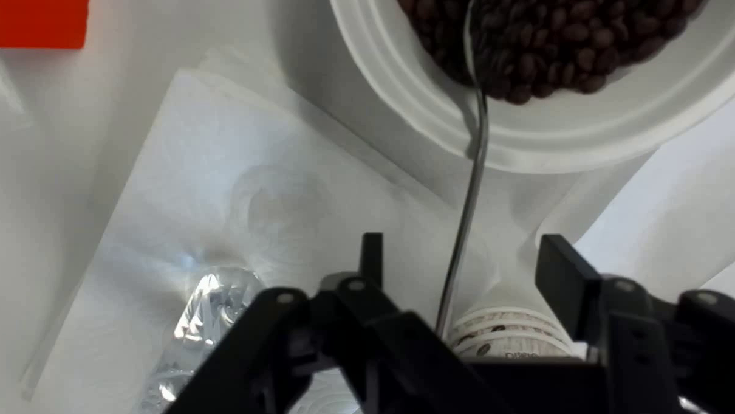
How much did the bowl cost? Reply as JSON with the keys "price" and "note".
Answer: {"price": null, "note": "The photo doesn't show what the bowl cost, so I can't tell."}
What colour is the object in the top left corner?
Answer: Bright orange-red.
Is the gap between the camera and the point located at (x=480, y=154) smaller than 10 centimetres?
Answer: nope
whats closer to the camera the surface at (x=679, y=96) or the surface at (x=400, y=161)
Answer in a sentence.
Answer: It's the surface at (x=679, y=96).
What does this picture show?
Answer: A black gripper is above a white surface with a bowl of small dark brown pieces, a thin metal utensil resting in it, some white sheets, clear crinkled plastic and printed paper cups.
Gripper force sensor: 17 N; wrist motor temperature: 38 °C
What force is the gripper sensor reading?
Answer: The gripper force sensor reads 17 N.
